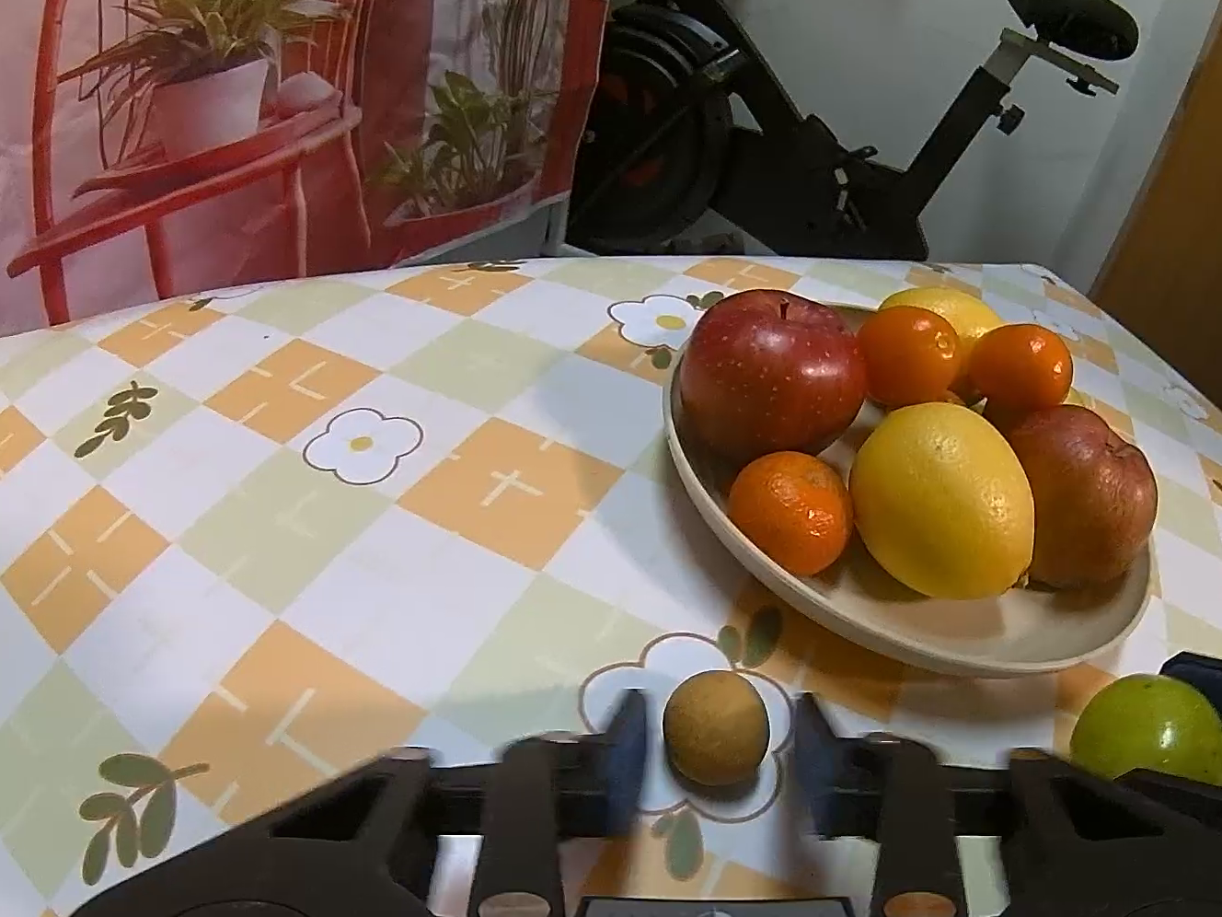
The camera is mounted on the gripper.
A gripper closing on the small brown fruit near (718, 730) needs an opening of about 24 mm.
For the red apple near (774, 365), the width is 57 mm.
The distance separating the exercise bike near (662, 157) and the beige plate near (1024, 631) is roughly 1197 mm.
The beige plate sits 215 mm from the camera.
